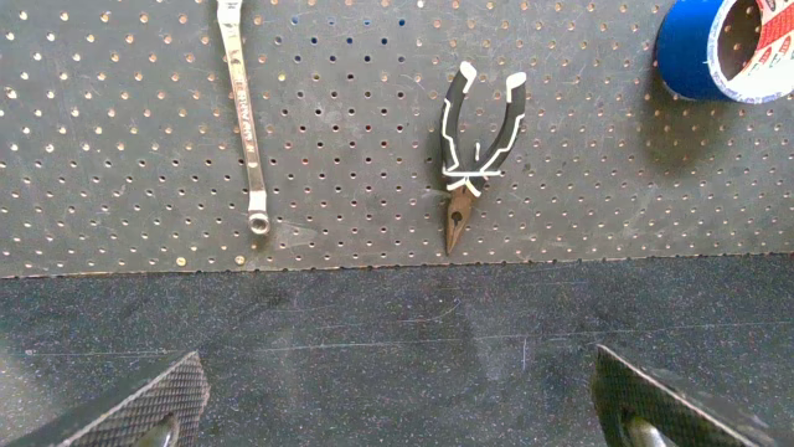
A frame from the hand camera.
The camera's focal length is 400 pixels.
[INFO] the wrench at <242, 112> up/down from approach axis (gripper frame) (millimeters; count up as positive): 15
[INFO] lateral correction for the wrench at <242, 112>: left
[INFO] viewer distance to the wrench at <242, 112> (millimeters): 302
